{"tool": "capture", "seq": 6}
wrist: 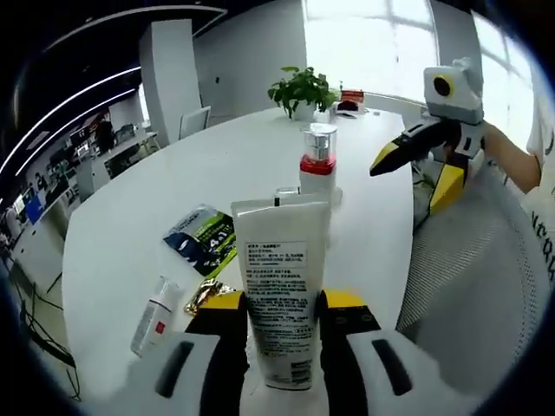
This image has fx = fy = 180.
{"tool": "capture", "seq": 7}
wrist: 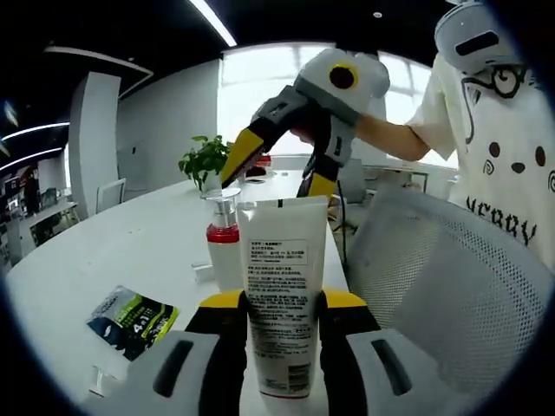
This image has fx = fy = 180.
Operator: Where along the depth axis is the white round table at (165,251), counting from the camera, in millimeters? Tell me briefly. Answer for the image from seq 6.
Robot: Looks like 271 millimeters.
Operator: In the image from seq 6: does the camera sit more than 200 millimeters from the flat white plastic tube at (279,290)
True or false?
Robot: False.
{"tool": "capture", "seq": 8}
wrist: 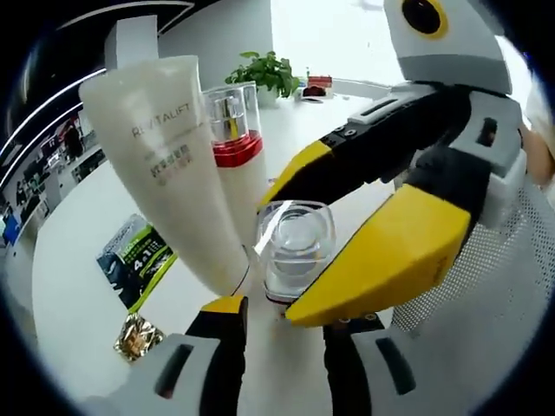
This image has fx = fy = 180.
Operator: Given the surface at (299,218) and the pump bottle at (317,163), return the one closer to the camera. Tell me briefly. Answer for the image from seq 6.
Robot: The surface at (299,218), by the look of it.
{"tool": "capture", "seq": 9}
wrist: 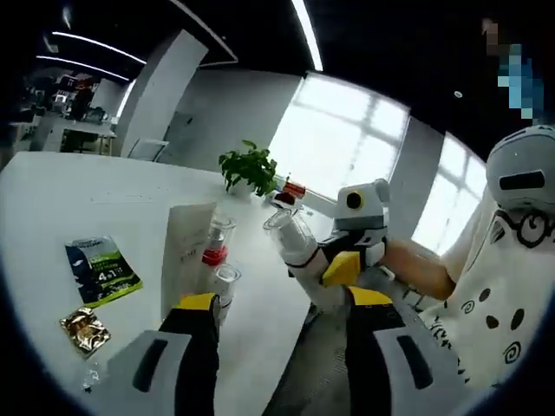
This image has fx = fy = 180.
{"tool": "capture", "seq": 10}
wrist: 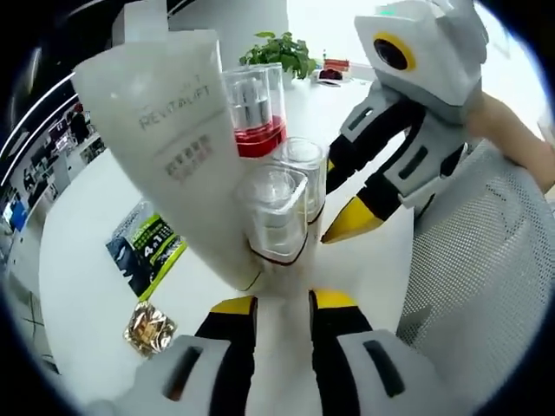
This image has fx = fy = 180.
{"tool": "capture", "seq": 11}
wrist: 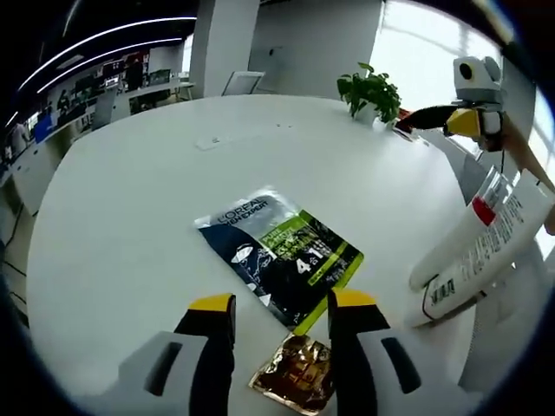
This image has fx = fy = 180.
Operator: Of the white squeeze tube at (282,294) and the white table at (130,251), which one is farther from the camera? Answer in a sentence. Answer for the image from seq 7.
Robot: The white table is the farther one.
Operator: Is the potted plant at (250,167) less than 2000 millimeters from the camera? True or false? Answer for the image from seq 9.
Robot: True.
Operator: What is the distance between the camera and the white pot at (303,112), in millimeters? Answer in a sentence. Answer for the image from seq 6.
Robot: I'd say 939 millimeters.
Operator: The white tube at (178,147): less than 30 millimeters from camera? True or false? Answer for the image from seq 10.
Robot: False.
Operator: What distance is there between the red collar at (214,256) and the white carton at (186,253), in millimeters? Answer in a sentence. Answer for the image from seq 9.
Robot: It comes to 51 millimeters.
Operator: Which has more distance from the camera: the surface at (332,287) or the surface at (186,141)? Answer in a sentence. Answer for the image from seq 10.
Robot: The surface at (332,287), it's more distant.
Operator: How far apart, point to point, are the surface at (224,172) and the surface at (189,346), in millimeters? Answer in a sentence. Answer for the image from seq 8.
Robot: I get 92 millimeters.
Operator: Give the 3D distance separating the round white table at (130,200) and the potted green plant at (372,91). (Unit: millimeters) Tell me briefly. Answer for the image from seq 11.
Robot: Around 978 millimeters.
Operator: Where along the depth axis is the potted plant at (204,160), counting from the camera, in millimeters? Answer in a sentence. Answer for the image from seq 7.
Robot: It's about 911 millimeters away.
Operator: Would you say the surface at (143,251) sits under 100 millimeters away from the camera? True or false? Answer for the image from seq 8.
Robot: False.
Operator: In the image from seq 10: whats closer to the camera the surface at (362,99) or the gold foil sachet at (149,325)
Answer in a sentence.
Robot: The closer one is the gold foil sachet at (149,325).
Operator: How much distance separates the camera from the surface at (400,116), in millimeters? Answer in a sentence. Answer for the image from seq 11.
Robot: It's 1182 millimeters away.
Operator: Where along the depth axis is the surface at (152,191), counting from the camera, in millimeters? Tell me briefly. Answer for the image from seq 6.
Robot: Somewhere near 457 millimeters.
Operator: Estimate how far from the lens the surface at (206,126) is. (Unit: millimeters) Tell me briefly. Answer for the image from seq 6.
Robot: Estimated at 1372 millimeters.
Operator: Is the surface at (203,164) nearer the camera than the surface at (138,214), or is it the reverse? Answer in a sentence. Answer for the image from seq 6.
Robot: The surface at (138,214) sits closer.
